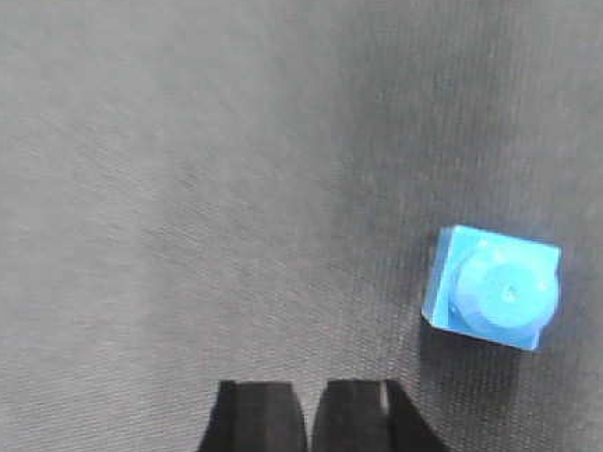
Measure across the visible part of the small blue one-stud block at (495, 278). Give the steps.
Real size ≈ 3.1 cm
Edges: (481, 338), (506, 235)
Size in the image = √((506 − 481)² + (338 − 235)²) = 106 px
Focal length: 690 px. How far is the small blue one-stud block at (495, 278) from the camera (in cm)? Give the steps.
Depth = focal length × real size / size in the image = 690 × 3.1 / 106 = 20.2 cm
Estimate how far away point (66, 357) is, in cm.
24.1
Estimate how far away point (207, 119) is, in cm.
24.0
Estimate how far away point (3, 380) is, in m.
0.242
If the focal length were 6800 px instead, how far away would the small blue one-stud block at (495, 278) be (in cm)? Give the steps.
Depth = focal length × real size / size in the image = 6800 × 3.1 / 106 = 198.9 cm
